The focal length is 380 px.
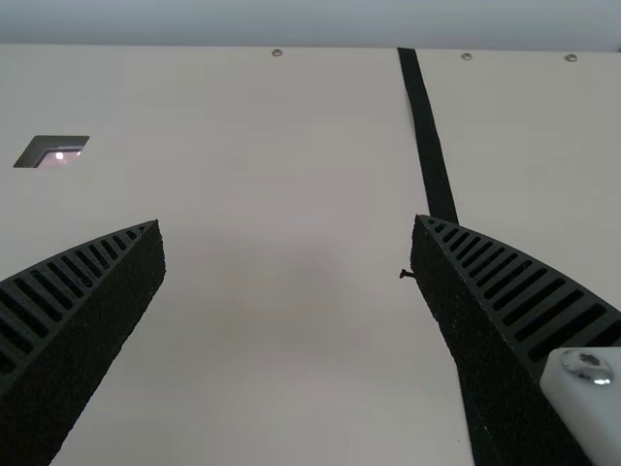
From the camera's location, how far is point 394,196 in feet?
1.188

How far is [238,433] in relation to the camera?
24.2 cm

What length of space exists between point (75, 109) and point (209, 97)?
15.8cm

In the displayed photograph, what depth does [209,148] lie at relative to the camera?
1.331 feet

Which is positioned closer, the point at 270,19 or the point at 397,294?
the point at 397,294

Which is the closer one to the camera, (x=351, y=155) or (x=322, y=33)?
(x=351, y=155)

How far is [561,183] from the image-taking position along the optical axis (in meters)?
0.373

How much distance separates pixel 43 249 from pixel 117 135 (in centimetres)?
15.4

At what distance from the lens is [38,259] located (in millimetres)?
321

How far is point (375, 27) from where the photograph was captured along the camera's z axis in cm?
54.8

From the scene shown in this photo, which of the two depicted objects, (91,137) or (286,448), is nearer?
(286,448)

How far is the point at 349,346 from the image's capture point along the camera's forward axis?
0.904 feet

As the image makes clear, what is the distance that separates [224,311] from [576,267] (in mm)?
290

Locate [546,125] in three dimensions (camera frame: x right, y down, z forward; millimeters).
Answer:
(266, -121, 427)

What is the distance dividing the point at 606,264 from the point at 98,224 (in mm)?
444

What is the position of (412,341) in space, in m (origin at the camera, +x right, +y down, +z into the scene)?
(0.074, 0.079, 0.278)

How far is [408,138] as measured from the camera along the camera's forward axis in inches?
16.25
